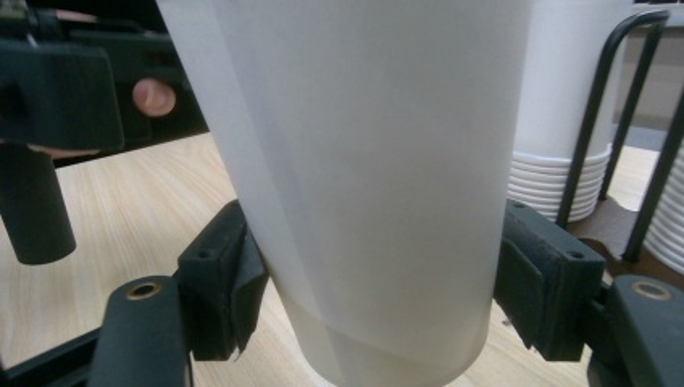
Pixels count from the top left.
### Determine the distance from the cup @ [371, 186] to the table @ [121, 210]. (Unit: cm) Round it. Number only.
33

### In terms of distance to the camera, which is greater: the spot at pixel [126, 165] or the spot at pixel [189, 184]?
spot at pixel [126, 165]

### For the table @ [121, 210] and the cup @ [371, 186], how much farther from the camera is the first in cm? Round it. Number only.
26

### Which is the far one, the spot at pixel [357, 49] or the spot at pixel [665, 112]?
spot at pixel [665, 112]

